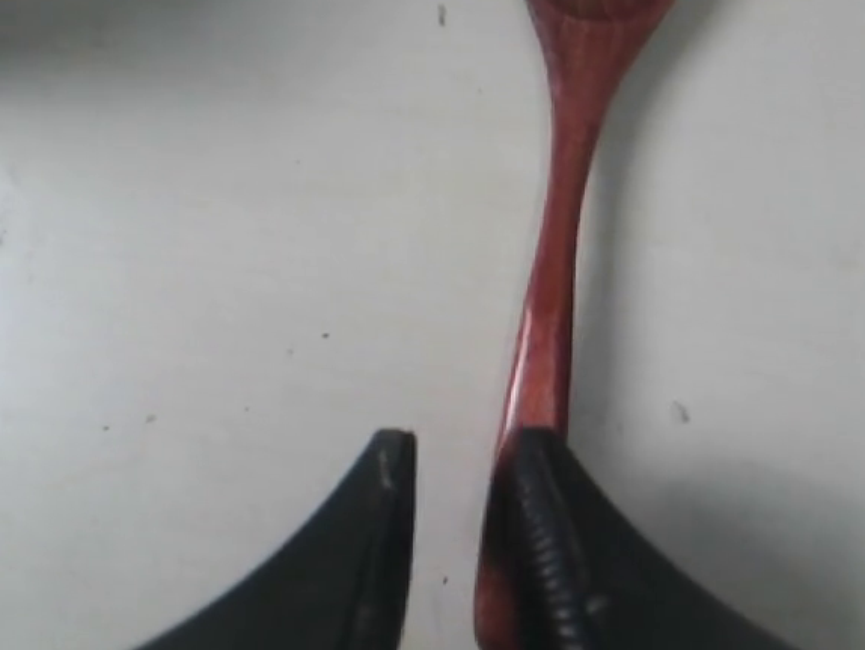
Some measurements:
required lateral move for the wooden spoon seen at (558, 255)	right
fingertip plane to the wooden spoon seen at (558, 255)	1.5 inches
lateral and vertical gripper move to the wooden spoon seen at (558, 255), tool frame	right: 0.7 inches, then up: 1.0 inches
